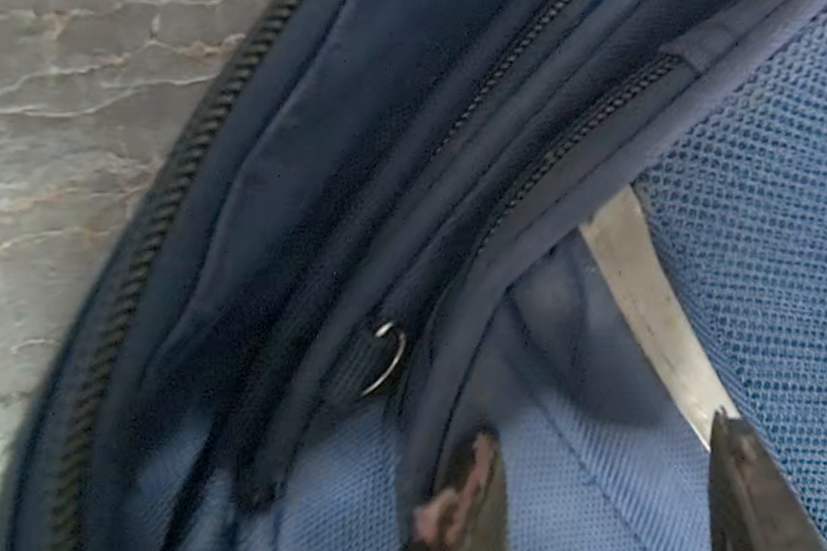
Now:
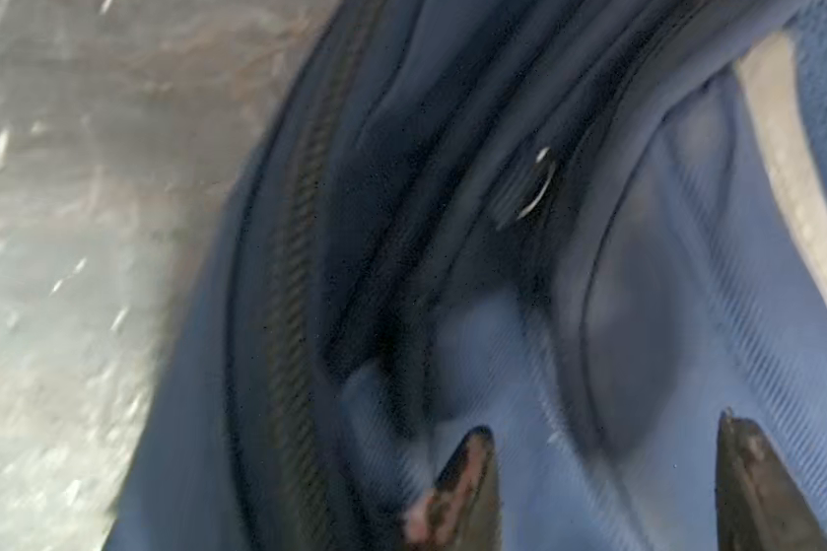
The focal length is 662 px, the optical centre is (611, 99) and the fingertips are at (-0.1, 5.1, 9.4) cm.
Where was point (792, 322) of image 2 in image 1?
[667, 470]
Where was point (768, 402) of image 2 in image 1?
[652, 549]
